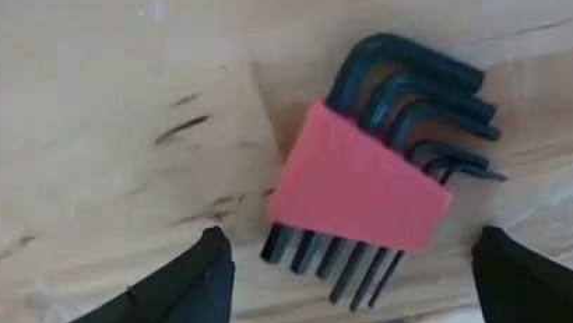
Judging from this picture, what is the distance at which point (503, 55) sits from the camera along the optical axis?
0.091 meters

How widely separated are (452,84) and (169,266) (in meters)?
0.066

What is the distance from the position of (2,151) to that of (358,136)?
95 millimetres

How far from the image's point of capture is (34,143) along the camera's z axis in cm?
12.2

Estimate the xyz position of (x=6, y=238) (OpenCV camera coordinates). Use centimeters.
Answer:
(-8.0, 2.2, 13.6)

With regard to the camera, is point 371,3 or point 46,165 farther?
point 46,165

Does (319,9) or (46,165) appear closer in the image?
(319,9)

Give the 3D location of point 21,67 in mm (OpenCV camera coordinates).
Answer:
(-63, -22, 115)

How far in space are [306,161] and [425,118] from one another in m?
0.027

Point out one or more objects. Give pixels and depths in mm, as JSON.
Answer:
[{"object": "hex keys", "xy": [371, 185], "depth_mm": 98}]

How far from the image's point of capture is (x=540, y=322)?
7.7 cm

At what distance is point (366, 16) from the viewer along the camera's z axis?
0.310ft

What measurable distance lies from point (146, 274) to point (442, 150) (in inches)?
3.44

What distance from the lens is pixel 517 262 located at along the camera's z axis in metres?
0.085

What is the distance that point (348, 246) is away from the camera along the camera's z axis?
11.2cm

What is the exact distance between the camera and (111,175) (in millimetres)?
121

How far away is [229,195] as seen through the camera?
0.380 feet

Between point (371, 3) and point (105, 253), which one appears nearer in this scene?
point (371, 3)
